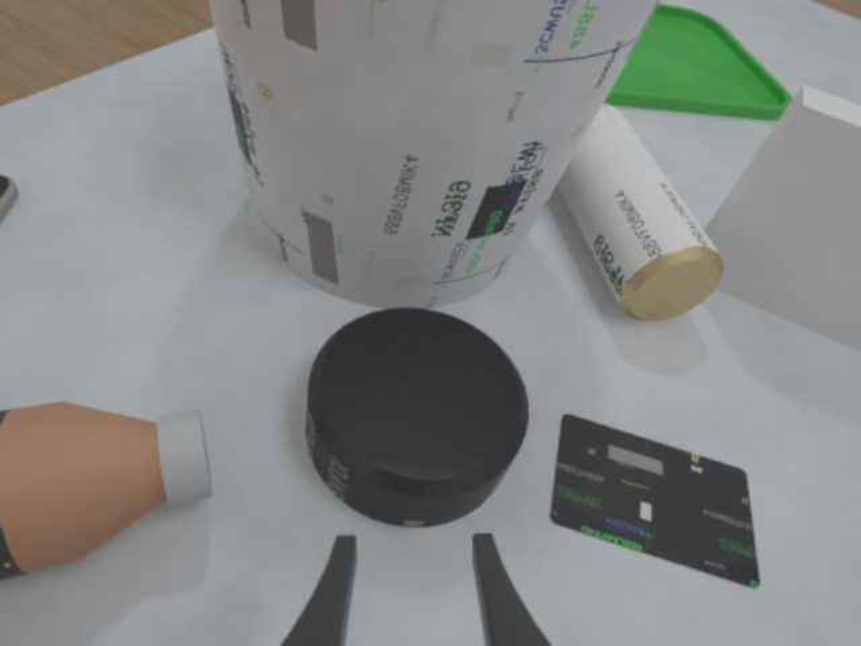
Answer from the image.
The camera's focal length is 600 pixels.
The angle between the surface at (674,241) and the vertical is 70°.
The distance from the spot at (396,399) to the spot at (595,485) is 0.10 m.
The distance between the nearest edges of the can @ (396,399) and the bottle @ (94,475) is 0.04 m.
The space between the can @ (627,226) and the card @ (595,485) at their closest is 0.07 m.
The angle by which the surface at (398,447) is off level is 0°.
